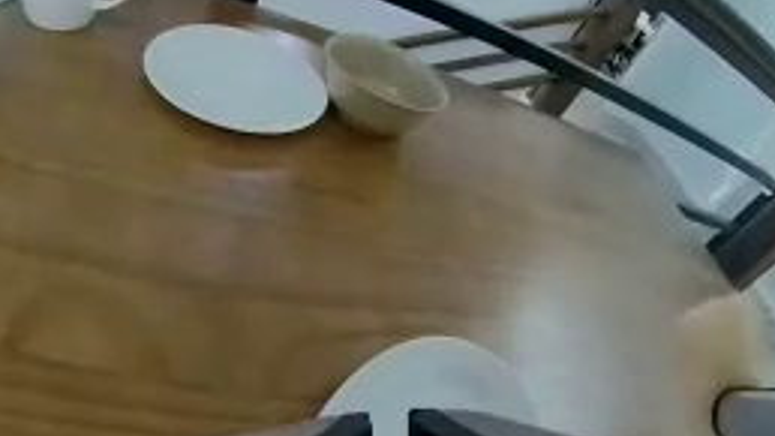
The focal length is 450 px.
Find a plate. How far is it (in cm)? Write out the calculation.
Position in the image: (241, 82)
Edges: (146, 57), (324, 102)
Apparent size = √((324 - 146)² + (102 - 57)²) = 184 px
True size ≈ 14.5 cm
Distance = focal length × true size / apparent size = 450 × 14.5 / 184 = 35.5 cm
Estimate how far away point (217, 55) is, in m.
0.36
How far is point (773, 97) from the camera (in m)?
0.77
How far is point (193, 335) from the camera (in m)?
0.20
